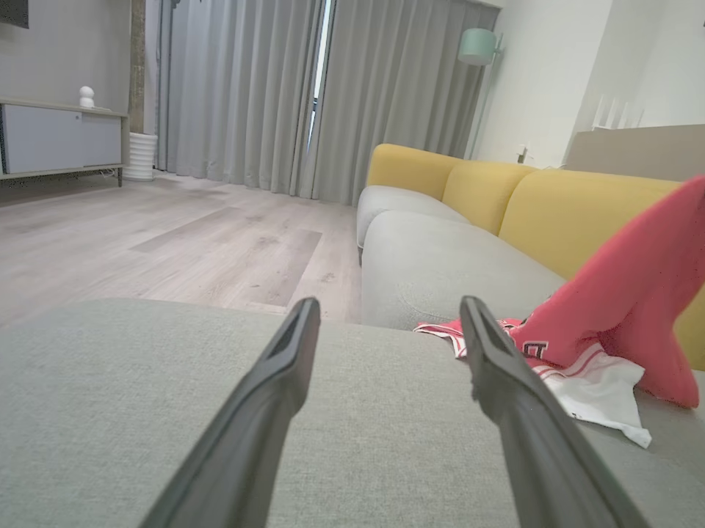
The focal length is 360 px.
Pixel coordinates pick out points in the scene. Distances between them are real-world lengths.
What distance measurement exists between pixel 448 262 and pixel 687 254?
577 millimetres

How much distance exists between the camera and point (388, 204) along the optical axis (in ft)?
6.132

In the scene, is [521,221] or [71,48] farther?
[71,48]

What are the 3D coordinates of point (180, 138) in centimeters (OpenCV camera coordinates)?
(-160.7, -117.4, 356.4)

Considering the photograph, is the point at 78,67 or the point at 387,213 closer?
the point at 387,213

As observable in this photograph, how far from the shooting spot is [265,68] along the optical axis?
338.9 centimetres

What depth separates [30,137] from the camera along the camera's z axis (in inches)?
72.74

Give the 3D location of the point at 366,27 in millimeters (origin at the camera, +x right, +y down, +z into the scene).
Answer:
(127, -2129, 3287)

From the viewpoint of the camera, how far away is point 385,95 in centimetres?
343.9

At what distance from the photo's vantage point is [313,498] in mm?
214

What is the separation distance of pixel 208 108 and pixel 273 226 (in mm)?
1847

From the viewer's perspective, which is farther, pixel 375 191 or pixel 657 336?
pixel 375 191

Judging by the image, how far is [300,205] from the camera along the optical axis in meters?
3.217

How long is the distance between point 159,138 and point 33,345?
12.345 feet

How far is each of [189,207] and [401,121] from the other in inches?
83.07

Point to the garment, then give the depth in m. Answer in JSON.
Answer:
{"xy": [645, 293], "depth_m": 0.313}

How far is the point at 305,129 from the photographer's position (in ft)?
11.635

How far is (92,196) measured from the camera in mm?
2316
